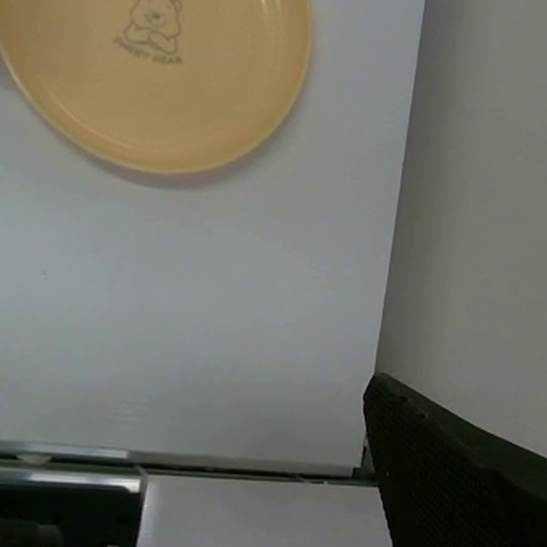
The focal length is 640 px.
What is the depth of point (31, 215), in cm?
37.6
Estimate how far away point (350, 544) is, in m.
0.449
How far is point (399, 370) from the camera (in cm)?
45.9
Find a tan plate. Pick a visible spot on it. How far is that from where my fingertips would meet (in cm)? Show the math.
Where the fingertips would meet: pixel (178, 382), depth: about 14.9 cm
Tan plate: pixel (154, 37), depth: about 39.5 cm
Forward = object depth - fingertip depth = 39.5 - 14.9 = 24.6 cm
Right of the fingertips: about -2.5 cm
Down from the fingertips: about -18.3 cm
Straight-line distance = sqrt(forward^2 + right^2 + down^2) = sqrt(24.6^2 + (-2.5)^2 + (-18.3)^2) = 30.8 cm
